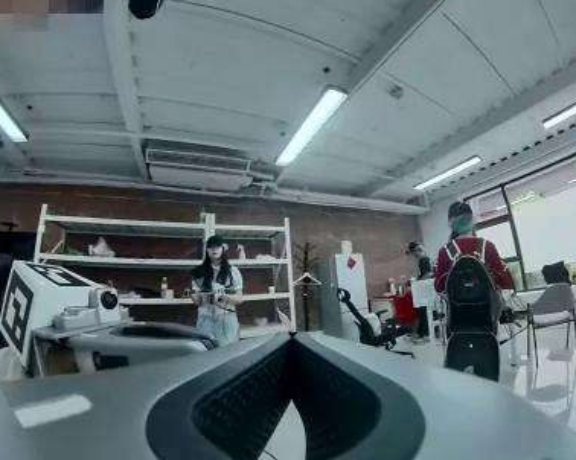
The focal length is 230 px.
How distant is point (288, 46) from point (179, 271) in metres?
2.849

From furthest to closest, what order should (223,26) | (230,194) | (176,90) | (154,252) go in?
(230,194) → (154,252) → (176,90) → (223,26)

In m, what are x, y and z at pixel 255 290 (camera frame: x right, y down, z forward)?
(-0.476, 0.870, 3.284)

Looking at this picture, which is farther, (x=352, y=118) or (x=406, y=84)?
(x=352, y=118)

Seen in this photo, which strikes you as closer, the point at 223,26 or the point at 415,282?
the point at 223,26

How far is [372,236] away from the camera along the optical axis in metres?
4.461

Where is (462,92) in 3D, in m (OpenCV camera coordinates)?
(1.880, -1.494, 1.886)

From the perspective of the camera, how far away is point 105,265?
2.554 meters

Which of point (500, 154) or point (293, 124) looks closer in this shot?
point (293, 124)

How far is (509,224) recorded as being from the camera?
3436 mm

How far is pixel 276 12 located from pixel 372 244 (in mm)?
4057

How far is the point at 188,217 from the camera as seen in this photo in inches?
127.44

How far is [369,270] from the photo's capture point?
424.4 cm

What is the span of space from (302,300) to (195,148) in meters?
2.598

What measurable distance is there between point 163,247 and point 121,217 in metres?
0.773

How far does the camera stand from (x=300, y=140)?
219.7 cm

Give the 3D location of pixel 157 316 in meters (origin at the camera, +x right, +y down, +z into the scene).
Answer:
(-1.632, 1.080, 2.622)

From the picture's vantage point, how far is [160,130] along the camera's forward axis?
7.841 ft

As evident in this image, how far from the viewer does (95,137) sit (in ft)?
7.469

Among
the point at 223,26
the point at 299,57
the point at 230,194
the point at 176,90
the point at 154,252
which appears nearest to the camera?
the point at 223,26

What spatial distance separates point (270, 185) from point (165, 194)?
1559 millimetres

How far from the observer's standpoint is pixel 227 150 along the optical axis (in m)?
2.919

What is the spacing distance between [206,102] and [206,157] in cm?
77.1
